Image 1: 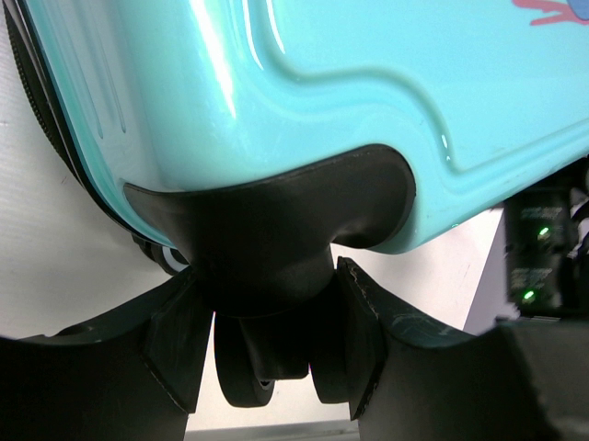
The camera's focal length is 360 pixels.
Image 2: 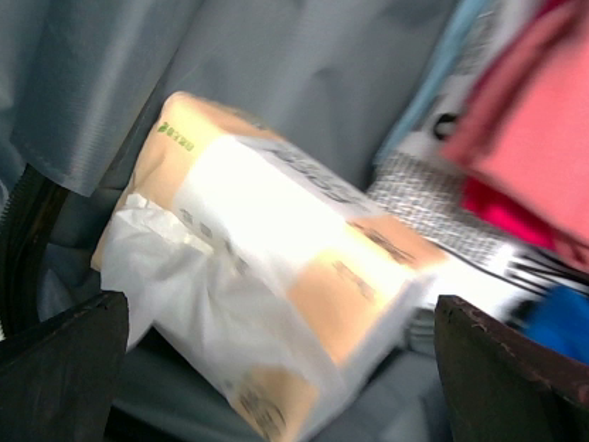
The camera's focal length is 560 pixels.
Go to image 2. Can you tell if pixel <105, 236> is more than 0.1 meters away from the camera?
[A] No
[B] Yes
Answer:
[B]
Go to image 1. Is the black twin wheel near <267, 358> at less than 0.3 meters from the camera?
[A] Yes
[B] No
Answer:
[A]
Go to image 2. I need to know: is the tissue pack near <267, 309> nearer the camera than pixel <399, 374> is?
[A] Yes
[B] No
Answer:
[A]
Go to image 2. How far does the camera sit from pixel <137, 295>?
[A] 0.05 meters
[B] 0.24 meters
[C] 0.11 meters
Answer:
[B]
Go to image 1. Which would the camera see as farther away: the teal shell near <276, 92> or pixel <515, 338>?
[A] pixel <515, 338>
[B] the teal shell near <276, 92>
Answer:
[B]
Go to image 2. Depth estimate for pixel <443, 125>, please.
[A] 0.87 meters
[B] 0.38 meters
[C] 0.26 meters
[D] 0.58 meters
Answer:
[C]
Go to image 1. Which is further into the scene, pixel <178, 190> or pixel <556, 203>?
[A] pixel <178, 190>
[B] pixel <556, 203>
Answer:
[B]
